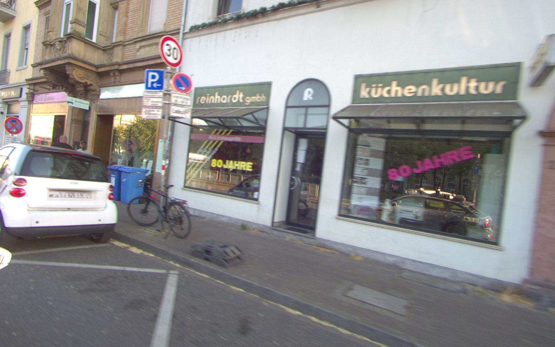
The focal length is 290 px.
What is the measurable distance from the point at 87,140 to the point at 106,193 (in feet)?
25.4

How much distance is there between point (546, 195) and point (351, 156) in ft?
10.5

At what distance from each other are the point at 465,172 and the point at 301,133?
6255 mm

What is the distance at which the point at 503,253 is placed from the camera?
4.54 m

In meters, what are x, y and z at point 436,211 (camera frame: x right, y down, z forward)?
(5.46, 1.02, 9.90)

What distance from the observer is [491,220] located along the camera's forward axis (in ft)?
17.1

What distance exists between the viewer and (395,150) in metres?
9.90

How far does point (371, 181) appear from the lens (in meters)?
5.99

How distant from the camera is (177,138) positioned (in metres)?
8.60

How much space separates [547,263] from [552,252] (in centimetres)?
17

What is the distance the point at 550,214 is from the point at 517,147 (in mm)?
1072

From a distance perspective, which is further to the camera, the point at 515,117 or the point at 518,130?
the point at 518,130

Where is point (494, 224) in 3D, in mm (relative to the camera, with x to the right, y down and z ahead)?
(3925, 755, 5191)

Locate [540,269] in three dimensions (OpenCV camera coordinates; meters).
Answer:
(3.92, 1.27, 4.28)

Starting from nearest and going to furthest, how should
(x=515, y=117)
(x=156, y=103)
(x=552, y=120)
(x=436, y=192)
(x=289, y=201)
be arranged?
(x=515, y=117) < (x=552, y=120) < (x=156, y=103) < (x=289, y=201) < (x=436, y=192)

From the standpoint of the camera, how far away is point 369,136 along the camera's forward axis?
19.7ft

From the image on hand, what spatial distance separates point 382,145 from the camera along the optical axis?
6019 millimetres

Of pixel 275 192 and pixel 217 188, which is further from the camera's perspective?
pixel 217 188

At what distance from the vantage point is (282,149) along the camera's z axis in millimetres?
6738

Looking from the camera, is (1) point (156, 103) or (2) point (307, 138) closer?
(1) point (156, 103)

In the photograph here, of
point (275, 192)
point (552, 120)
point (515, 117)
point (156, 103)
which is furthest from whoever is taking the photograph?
point (275, 192)

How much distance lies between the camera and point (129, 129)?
10854 millimetres

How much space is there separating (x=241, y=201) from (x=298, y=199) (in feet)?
7.19
